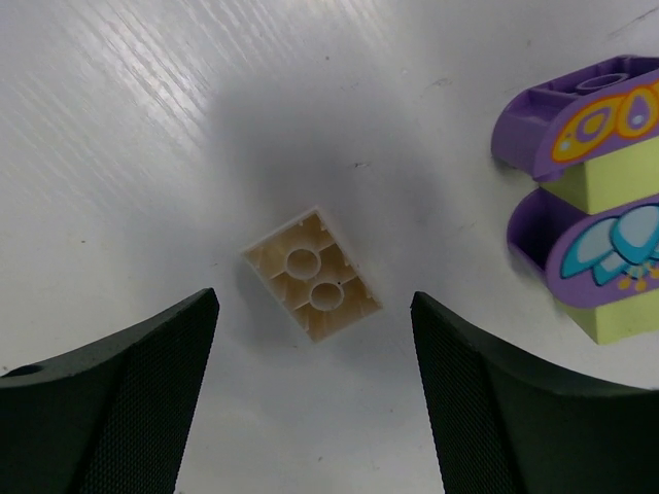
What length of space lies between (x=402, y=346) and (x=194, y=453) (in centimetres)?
12.6

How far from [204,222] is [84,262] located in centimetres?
5.3

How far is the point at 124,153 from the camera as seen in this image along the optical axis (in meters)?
0.142

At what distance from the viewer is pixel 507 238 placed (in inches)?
6.47

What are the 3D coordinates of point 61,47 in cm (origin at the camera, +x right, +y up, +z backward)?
(-8.5, 6.4, -12.7)

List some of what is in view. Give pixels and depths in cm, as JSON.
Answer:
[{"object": "purple bricks", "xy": [527, 129], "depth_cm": 12.4}]

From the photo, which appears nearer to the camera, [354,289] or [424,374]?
[424,374]

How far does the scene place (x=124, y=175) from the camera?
0.478 ft

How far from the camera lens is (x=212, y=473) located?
22.0 cm

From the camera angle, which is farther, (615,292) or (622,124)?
(615,292)

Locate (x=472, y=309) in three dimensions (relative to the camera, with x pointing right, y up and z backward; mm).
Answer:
(64, -27, -180)

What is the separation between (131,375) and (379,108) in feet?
0.364

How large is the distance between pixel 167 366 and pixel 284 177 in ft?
0.251

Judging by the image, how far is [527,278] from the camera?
174 mm

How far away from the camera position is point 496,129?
142 mm

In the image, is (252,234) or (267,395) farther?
(267,395)

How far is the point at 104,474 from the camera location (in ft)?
0.258

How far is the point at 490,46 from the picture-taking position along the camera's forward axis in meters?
0.132
